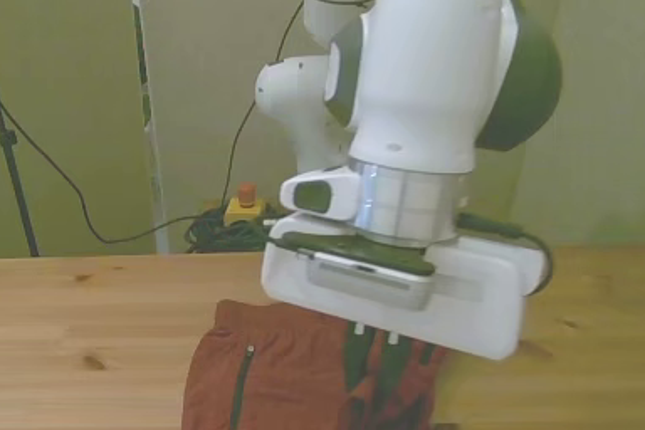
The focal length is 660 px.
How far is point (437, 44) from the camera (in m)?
0.40
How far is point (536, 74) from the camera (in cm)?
49.0
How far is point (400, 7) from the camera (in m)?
0.41
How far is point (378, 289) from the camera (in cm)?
49.5
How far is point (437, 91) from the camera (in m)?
0.41
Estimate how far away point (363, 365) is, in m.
0.53
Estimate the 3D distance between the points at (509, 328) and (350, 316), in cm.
11.5
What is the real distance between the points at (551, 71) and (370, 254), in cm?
19.1
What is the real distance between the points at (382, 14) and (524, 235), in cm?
17.4
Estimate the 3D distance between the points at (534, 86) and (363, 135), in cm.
14.3
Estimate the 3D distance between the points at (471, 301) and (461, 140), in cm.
11.2
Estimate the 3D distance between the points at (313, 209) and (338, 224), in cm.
2.2
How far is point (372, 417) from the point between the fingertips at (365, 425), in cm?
2.1
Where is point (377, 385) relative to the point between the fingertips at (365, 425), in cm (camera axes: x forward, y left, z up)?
-2.9, -0.3, 3.7
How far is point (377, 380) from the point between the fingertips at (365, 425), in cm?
5.1
